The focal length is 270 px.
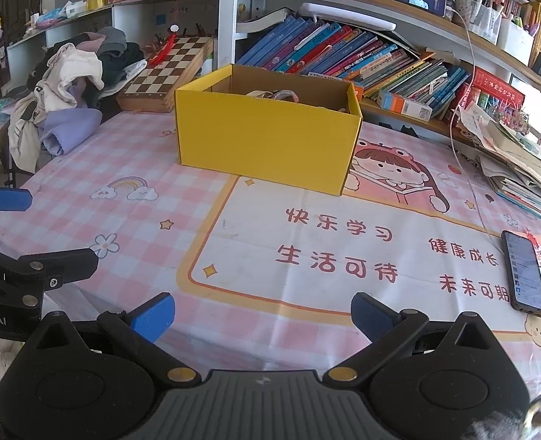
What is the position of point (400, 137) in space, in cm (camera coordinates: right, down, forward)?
(31.2, -19.9, 58.4)

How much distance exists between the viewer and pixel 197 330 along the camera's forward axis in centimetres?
21.1

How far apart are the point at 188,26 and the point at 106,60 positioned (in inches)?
16.30

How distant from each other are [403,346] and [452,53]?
34.79 inches

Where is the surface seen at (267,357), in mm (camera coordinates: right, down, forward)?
(-2, 110, 201)

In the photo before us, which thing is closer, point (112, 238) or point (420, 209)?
point (112, 238)

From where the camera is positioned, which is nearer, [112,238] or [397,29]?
[112,238]

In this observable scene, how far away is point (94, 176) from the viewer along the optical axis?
359 millimetres

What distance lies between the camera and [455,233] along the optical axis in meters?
0.341

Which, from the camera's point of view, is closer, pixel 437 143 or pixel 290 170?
pixel 290 170

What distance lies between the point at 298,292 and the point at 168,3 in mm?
1076

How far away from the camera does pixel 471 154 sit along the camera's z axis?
1.932ft

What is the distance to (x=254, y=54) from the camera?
0.655 metres

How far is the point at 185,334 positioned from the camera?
0.208 m

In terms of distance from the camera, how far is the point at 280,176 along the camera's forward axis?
14.47 inches

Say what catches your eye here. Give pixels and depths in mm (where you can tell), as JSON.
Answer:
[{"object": "worktop", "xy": [198, 287], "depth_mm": 244}, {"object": "chessboard", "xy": [168, 74], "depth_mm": 547}, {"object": "pink checked table", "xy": [183, 202], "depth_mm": 329}, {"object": "box", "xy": [267, 140], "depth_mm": 335}, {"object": "black phone", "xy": [523, 276]}]

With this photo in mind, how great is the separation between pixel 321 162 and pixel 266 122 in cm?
8.5

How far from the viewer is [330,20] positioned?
1.791ft
